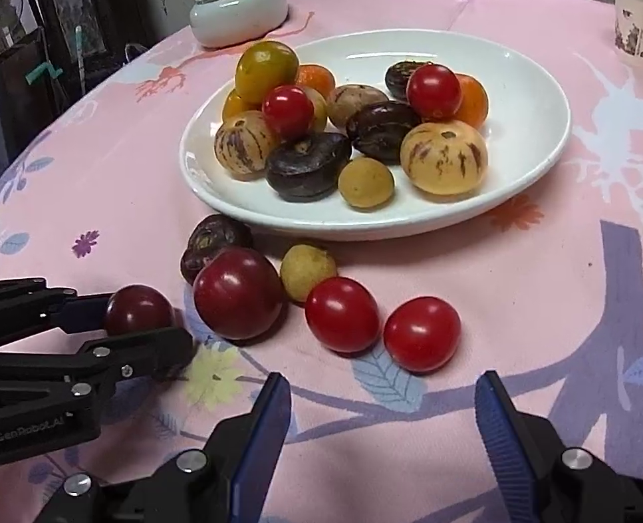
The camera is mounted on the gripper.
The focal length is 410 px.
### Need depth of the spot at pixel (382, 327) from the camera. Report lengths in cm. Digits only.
17.4

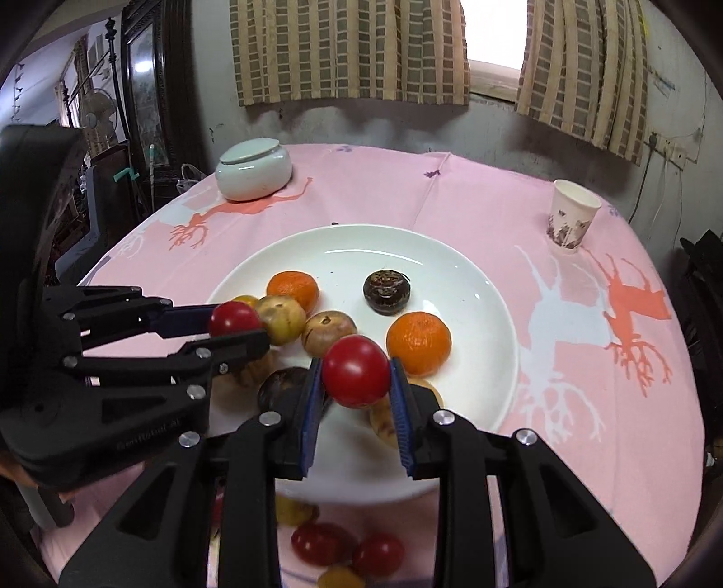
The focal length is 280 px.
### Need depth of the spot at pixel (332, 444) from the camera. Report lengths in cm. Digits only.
16.5

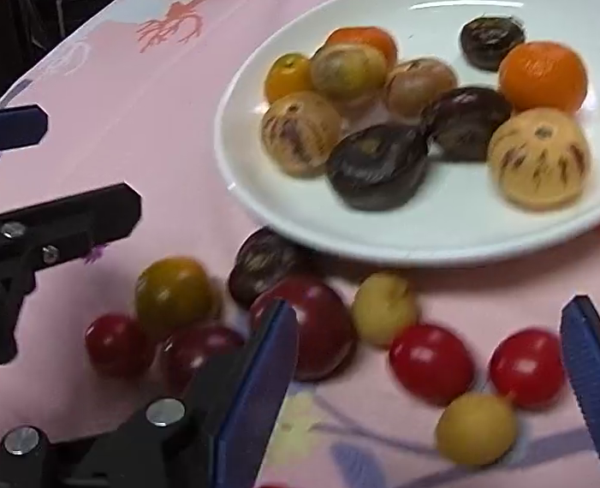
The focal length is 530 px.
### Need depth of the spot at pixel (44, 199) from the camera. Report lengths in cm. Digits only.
35.8

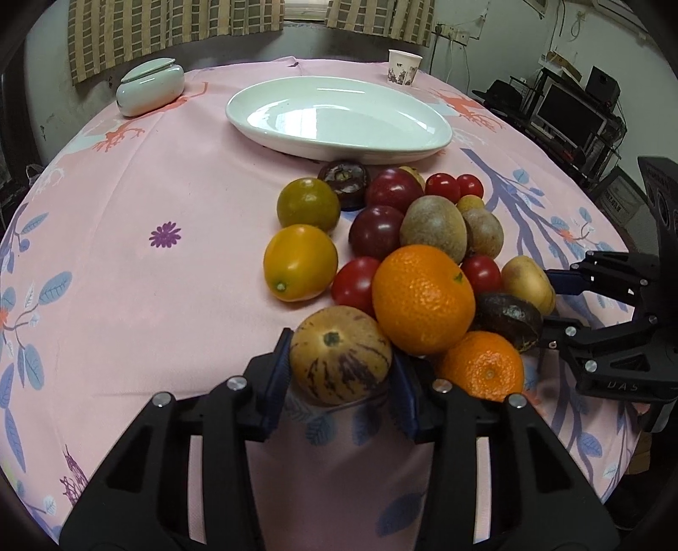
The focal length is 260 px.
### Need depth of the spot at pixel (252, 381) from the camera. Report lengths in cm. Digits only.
8.1

